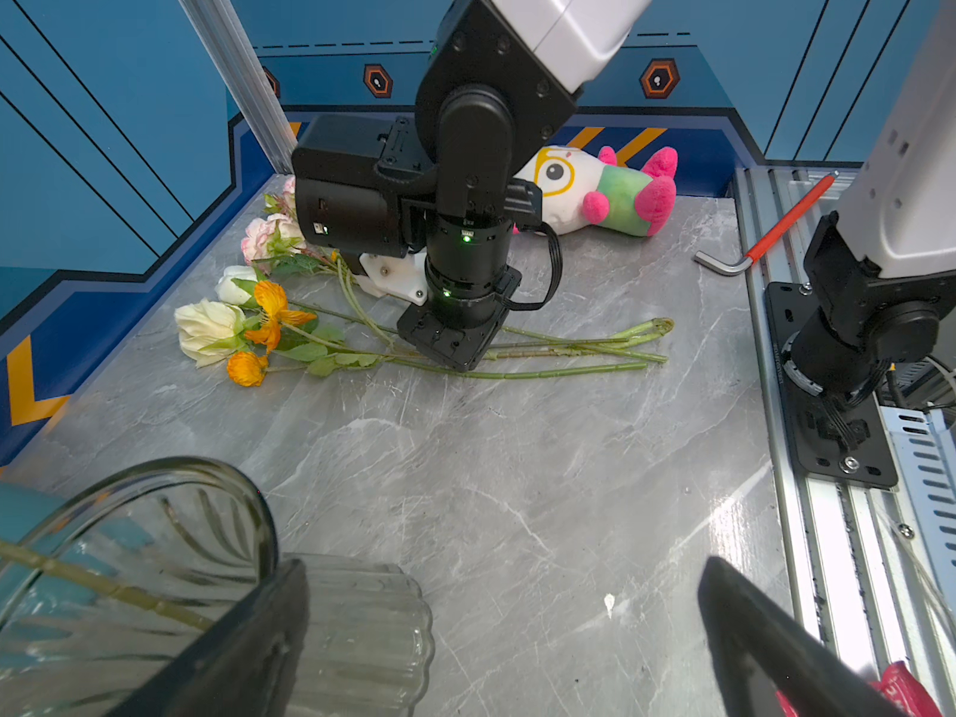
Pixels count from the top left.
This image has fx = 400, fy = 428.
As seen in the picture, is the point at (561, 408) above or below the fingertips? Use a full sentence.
The point at (561, 408) appears above the fingertips in the picture.
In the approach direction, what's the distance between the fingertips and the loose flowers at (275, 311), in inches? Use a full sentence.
Along the gripper's pointing direction, the loose flowers at (275, 311) lie ahead of the fingertips by 12.3 inches.
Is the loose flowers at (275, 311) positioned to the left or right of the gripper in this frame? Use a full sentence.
The lateral correction needed for the loose flowers at (275, 311) is to the left.
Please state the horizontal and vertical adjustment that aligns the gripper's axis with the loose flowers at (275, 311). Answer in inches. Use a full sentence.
The in-plane displacement from the gripper axis to the loose flowers at (275, 311) amounts to 8.7 inches to the left and 2.3 inches down.
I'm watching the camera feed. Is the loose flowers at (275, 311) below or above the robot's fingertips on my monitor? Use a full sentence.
The loose flowers at (275, 311) appears above the robot's fingertips in the 2D image.
